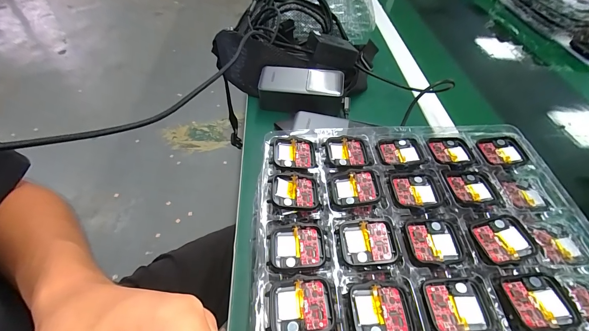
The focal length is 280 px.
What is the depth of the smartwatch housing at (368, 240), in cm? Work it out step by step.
Opposite edges: (341, 249), (396, 250)
Physical span: about 4.4 cm
Span in the image = sqrt((396 - 341)^2 + (250 - 249)^2) = 55 px
Depth = focal length * physical span / span in the image = 280 * 4.4 / 55 = 22.4 cm
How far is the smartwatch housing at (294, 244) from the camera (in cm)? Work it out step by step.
Opposite edges: (271, 246), (322, 246)
Physical span: about 4.2 cm
Span in the image = 322 - 271 = 51 px
Depth = focal length * physical span / span in the image = 280 * 4.2 / 51 = 23.1 cm
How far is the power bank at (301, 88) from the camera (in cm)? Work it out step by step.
Opposite edges: (257, 86), (344, 93)
Physical span: about 14.0 cm
Span in the image = sqrt((344 - 257)^2 + (93 - 86)^2) = 87 px
Depth = focal length * physical span / span in the image = 280 * 14.0 / 87 = 45.1 cm
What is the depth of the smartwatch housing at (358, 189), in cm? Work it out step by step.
Opposite edges: (332, 190), (378, 190)
Physical span: about 4.3 cm
Span in the image = 378 - 332 = 46 px
Depth = focal length * physical span / span in the image = 280 * 4.3 / 46 = 26.2 cm
